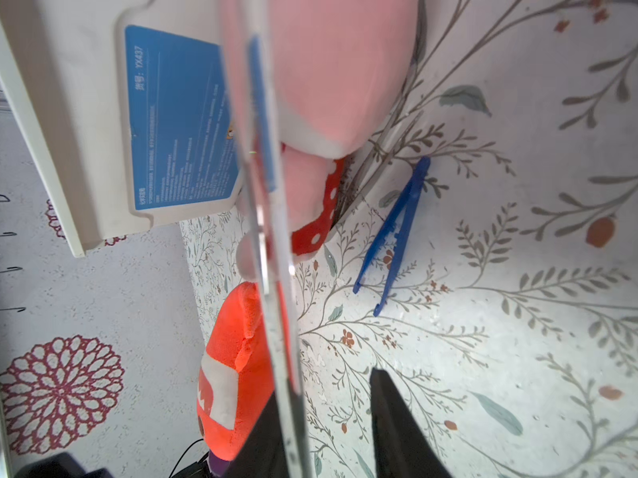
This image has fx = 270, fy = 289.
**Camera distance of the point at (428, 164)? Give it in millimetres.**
145

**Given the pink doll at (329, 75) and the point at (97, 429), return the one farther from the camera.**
point at (97, 429)

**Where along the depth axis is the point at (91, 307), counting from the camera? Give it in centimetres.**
66.4

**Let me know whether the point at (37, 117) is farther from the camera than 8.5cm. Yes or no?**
yes

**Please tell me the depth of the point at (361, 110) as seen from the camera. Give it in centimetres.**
11.1

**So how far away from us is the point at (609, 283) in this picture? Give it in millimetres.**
95

